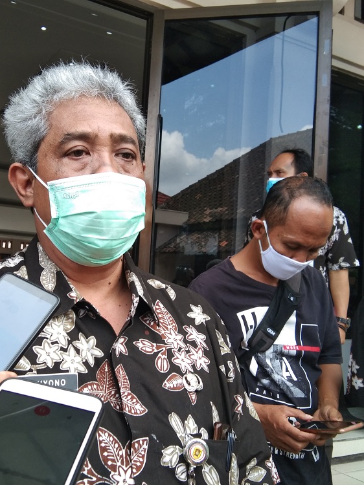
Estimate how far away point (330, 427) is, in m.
1.33
